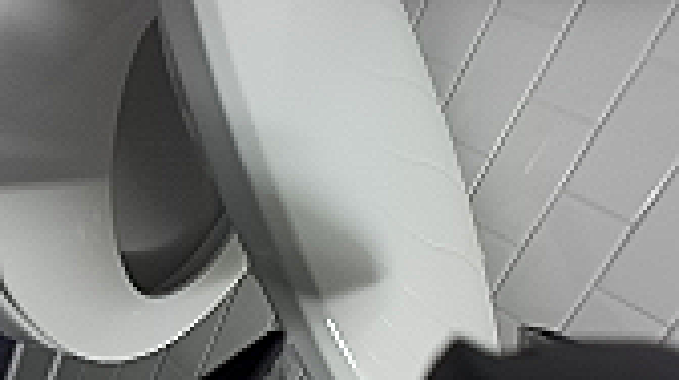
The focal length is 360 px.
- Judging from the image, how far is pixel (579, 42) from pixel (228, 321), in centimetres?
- About 58.4 centimetres.
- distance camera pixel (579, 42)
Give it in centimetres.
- About 38.9 centimetres.
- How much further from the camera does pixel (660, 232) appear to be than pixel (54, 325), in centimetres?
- About 14.4 centimetres.
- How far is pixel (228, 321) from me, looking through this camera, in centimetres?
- About 55.9 centimetres.
